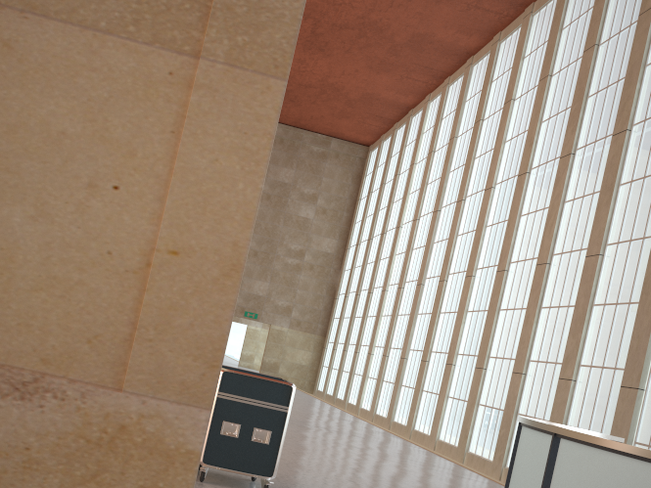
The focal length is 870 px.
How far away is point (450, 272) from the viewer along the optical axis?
36826 mm

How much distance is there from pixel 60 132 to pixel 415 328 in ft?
116

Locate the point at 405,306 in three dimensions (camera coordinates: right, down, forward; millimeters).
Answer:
(3901, 3064, 42335)

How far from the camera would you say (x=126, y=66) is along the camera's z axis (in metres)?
5.28

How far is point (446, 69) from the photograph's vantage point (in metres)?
44.1

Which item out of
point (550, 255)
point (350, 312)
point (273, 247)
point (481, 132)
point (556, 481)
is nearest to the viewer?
point (556, 481)

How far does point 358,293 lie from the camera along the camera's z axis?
52967mm

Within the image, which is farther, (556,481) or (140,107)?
(556,481)

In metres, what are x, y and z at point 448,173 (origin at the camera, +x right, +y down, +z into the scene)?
(5.67, -3.20, 40.86)

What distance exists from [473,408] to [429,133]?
20141 millimetres

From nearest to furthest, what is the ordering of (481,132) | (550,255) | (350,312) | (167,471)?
(167,471), (550,255), (481,132), (350,312)

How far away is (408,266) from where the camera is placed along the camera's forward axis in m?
43.5

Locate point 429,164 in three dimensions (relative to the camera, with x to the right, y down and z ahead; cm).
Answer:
(516, -391, 4428)

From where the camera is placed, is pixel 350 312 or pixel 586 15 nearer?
pixel 586 15

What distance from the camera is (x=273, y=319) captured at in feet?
195

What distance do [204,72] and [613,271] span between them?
65.3ft

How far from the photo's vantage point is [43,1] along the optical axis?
17.1 ft

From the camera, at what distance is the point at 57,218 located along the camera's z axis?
5.12m

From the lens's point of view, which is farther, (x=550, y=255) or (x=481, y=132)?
(x=481, y=132)

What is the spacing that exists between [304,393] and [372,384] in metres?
5.14

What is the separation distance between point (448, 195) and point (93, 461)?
35.9 metres

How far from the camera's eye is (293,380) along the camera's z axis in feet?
194

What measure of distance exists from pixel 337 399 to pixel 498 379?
2392cm
